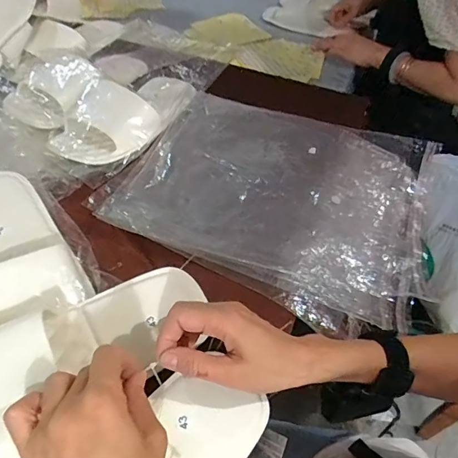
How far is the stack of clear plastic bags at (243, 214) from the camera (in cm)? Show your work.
Edges: (92, 198), (421, 271)
Actual size ≈ 43.8 cm
Apparent size = √((421 - 92)² + (271 - 198)²) = 337 px
Focal length ≈ 400 px
Distance = focal length × actual size / apparent size = 400 × 43.8 / 337 = 52.0 cm
